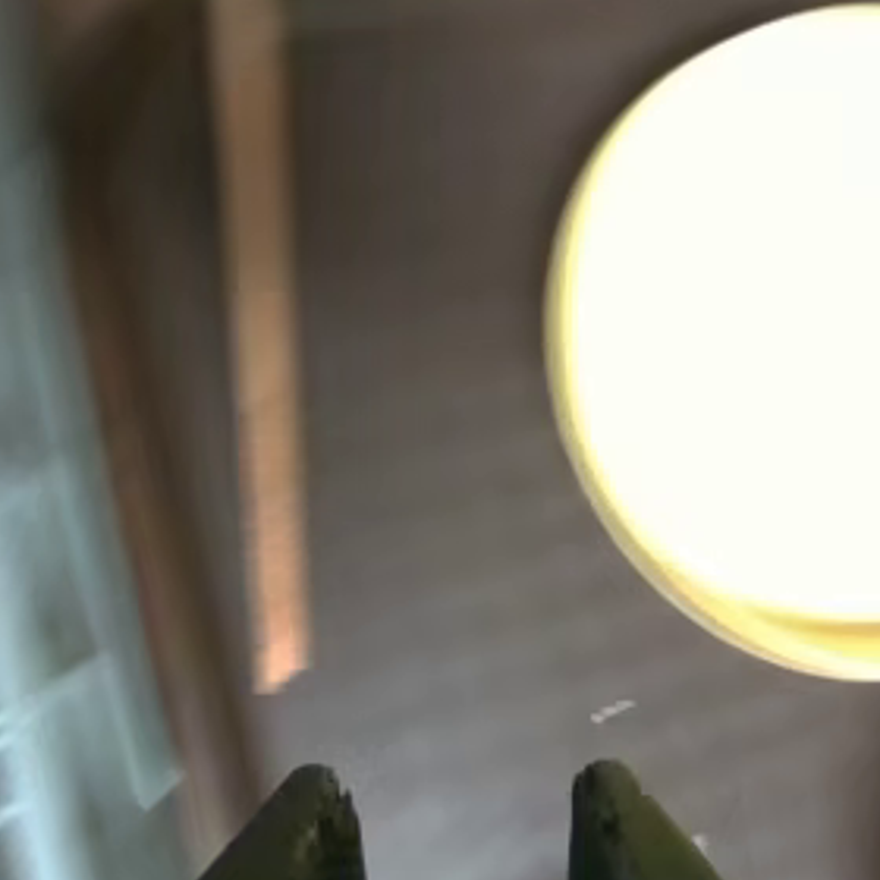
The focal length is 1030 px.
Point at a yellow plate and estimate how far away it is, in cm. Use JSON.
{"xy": [828, 287], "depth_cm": 29.7}
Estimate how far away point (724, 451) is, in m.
0.287
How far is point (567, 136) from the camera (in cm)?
29.2
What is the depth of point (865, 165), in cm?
30.2
